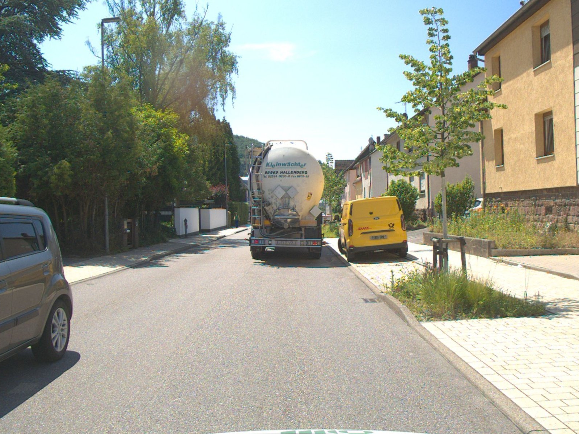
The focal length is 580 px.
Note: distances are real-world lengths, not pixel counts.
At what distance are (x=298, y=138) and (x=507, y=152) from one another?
8.61 m

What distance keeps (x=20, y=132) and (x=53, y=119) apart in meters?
1.21

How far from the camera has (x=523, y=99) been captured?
20476 millimetres

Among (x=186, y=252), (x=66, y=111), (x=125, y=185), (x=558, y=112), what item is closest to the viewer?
(x=558, y=112)

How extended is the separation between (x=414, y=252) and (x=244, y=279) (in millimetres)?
8189

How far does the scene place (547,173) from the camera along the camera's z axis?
740 inches

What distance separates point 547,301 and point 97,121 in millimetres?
15250

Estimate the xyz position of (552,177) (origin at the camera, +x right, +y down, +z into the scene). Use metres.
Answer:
(8.32, -1.19, 18.43)

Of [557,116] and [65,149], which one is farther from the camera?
[65,149]

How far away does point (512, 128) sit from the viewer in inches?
849

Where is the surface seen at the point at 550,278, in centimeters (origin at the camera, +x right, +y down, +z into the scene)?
(527, 118, 1175)

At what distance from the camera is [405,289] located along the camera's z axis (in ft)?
34.4

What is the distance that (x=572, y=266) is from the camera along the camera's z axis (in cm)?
1281

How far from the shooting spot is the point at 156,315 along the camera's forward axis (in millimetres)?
9033

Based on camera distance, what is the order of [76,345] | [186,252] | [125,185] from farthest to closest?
1. [186,252]
2. [125,185]
3. [76,345]

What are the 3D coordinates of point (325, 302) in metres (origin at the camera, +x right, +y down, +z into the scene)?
(0.65, 1.45, 10.44)

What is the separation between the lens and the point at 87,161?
19.5 meters

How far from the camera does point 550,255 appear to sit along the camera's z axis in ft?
50.3

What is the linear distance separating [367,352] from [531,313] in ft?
10.3

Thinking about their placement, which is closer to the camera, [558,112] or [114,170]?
[558,112]

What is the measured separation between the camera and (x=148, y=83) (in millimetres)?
33213

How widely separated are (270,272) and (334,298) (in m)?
5.11

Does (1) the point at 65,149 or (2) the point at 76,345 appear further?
(1) the point at 65,149
